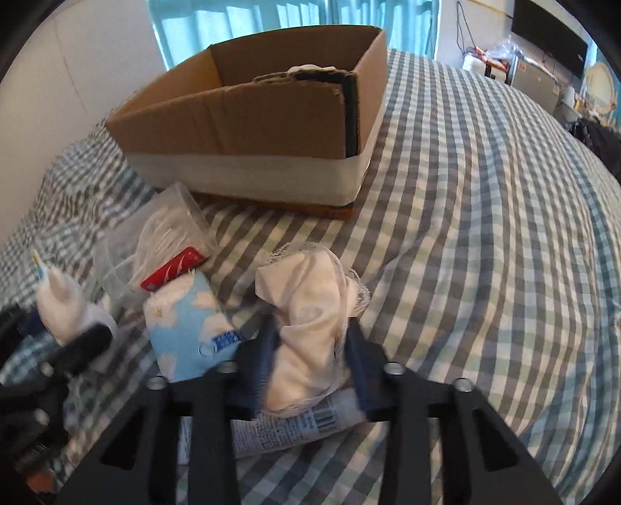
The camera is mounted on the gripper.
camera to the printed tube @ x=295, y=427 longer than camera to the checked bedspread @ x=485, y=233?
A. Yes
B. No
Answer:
B
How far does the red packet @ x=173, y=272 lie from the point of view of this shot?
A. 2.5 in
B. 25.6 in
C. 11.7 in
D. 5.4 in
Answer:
D
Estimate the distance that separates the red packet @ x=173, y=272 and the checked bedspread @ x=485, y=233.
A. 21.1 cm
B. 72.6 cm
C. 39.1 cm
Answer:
A
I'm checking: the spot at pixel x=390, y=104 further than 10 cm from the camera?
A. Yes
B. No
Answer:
A
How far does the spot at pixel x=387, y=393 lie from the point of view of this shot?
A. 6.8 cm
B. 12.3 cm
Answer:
A
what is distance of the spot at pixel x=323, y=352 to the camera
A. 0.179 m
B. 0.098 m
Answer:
B
